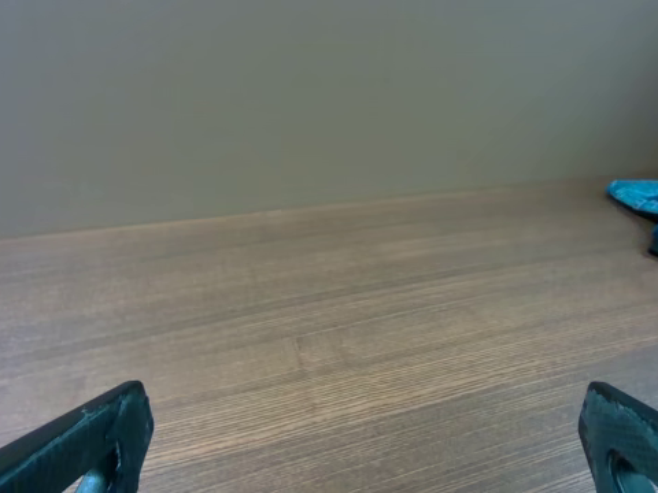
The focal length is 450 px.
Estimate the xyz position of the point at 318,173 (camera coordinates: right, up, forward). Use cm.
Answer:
(-1.3, 10.0, 61.3)

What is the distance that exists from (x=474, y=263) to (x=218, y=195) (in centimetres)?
33.7

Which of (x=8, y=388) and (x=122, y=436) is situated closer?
(x=122, y=436)

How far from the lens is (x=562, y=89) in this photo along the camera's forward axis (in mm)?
637

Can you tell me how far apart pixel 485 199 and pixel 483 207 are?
0.032 meters

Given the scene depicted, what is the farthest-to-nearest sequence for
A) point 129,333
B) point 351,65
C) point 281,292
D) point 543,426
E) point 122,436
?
point 351,65
point 281,292
point 129,333
point 543,426
point 122,436

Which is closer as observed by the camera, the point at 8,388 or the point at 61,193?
the point at 8,388

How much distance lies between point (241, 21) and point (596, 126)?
566 millimetres

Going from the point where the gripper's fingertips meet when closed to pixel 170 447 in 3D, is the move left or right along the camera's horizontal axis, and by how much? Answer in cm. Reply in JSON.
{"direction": "left", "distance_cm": 11.0}

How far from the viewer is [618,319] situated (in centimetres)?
39.6

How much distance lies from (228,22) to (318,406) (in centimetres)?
41.5

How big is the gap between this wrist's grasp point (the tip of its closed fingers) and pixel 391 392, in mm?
251

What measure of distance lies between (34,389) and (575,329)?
1.453 ft

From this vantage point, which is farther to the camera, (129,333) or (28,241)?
(28,241)

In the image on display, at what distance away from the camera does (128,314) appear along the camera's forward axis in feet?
1.394

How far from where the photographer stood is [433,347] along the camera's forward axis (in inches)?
14.64

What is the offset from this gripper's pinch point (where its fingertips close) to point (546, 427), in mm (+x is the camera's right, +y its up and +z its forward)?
(143, -92, 200)

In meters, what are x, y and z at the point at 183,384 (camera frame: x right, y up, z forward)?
(-0.109, -0.104, 0.345)

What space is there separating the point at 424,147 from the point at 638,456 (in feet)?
1.950

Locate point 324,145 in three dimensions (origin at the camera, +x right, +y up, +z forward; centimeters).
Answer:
(-0.5, 13.4, 59.6)

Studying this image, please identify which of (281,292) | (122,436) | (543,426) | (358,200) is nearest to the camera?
(122,436)

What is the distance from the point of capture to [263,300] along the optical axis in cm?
43.9

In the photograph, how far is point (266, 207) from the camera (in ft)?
2.039

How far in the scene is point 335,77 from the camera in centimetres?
55.4

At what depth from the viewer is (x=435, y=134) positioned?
625 millimetres

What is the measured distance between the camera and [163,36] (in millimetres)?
493

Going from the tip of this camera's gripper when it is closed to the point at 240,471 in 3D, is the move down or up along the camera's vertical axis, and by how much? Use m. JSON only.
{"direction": "down", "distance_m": 0.105}
